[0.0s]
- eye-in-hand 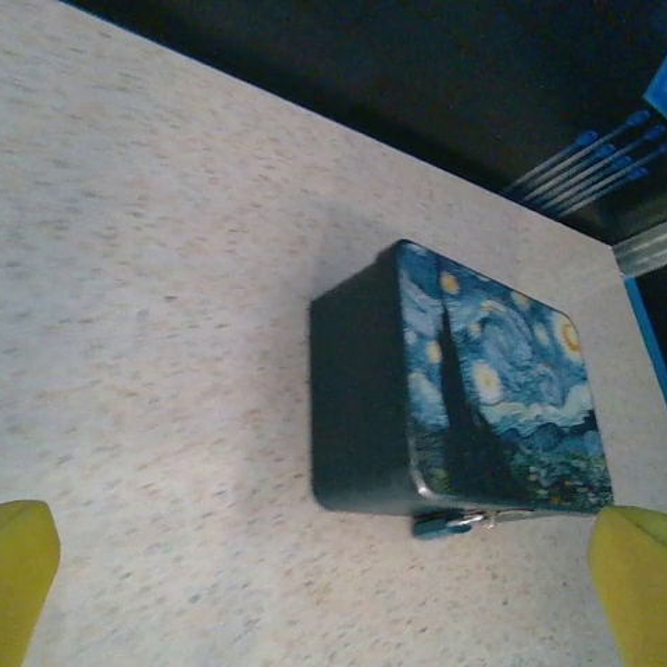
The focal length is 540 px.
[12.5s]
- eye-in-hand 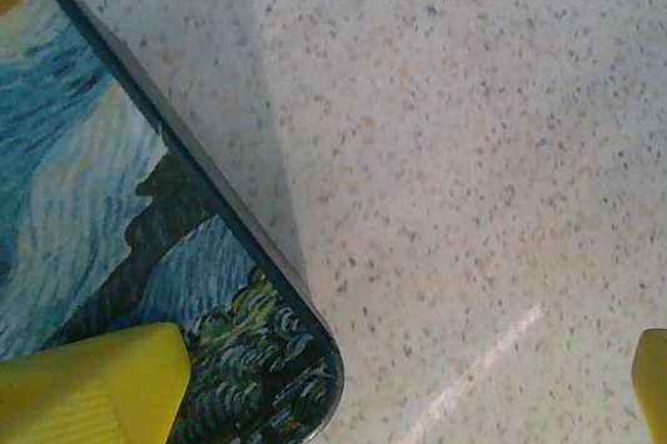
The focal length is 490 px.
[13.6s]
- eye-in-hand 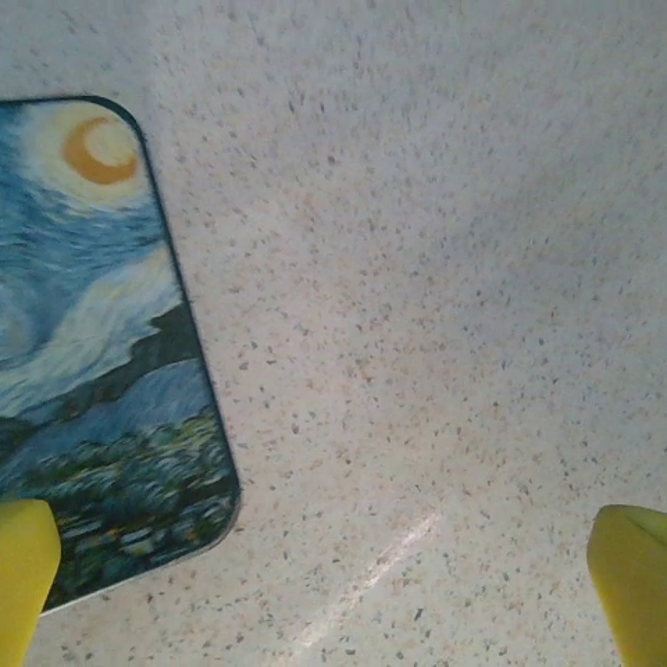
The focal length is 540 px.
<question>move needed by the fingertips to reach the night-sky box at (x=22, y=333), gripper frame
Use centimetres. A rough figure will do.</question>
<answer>7 to the left / 1 up / 5 forward</answer>
